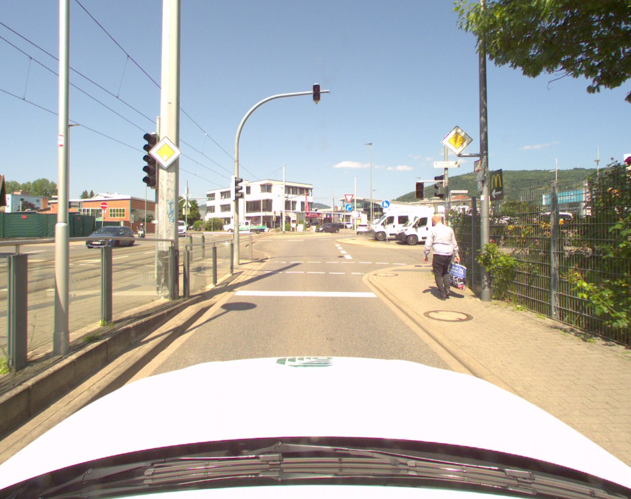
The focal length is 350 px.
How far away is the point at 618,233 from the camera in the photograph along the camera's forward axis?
415 centimetres

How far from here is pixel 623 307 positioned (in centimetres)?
427

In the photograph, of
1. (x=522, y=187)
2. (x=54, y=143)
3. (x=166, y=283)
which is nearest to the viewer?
(x=54, y=143)

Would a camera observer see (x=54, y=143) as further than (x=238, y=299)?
No

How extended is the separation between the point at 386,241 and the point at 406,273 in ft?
56.1

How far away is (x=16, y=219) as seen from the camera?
79.5ft

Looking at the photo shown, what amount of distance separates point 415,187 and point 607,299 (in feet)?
25.6

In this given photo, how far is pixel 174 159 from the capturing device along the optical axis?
6.00m

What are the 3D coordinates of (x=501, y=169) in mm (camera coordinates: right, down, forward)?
(7105, -3053, 13488)

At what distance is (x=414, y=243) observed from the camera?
25.2 metres

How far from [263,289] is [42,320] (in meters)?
4.49

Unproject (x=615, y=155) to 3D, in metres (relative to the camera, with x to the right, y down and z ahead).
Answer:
(3.48, -1.09, 4.15)

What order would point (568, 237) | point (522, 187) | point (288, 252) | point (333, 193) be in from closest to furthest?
point (568, 237)
point (522, 187)
point (288, 252)
point (333, 193)

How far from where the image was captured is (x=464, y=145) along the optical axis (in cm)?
663

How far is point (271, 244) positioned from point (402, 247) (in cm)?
946

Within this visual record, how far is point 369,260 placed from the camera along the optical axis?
15408mm

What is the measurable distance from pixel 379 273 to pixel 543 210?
5979mm

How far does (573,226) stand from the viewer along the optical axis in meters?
5.17

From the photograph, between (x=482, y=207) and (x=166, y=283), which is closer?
(x=482, y=207)

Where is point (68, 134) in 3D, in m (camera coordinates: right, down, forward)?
(-2.30, -1.05, 3.05)

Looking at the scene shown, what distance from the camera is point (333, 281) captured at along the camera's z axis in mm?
9765

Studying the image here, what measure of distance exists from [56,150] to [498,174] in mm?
14440

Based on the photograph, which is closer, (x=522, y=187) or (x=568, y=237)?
(x=568, y=237)
